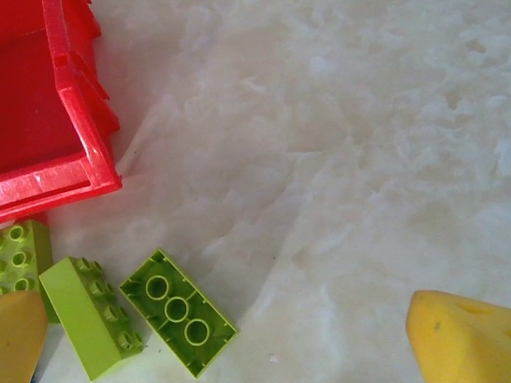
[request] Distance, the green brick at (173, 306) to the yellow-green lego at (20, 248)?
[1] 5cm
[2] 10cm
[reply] 2
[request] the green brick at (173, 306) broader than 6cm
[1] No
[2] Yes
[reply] 1
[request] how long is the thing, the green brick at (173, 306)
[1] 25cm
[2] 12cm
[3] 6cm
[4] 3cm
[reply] 3
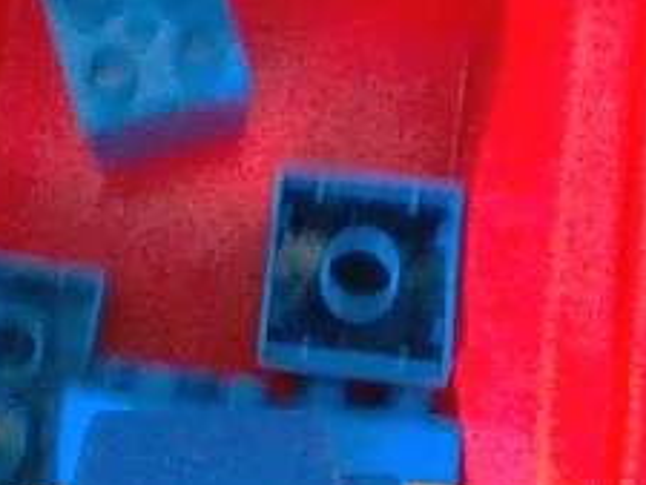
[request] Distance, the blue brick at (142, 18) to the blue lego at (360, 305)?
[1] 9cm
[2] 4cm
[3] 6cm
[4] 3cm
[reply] 3
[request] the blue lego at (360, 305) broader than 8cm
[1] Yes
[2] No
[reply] 2
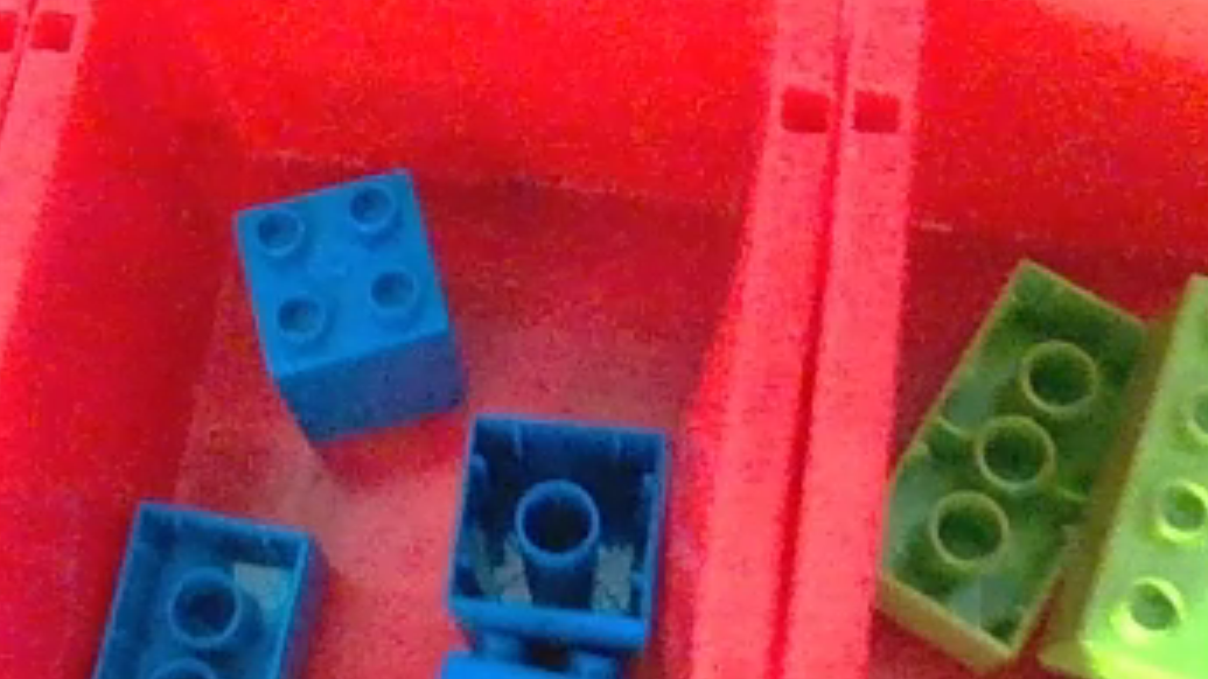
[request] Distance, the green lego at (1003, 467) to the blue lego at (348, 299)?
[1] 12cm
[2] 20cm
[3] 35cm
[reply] 1
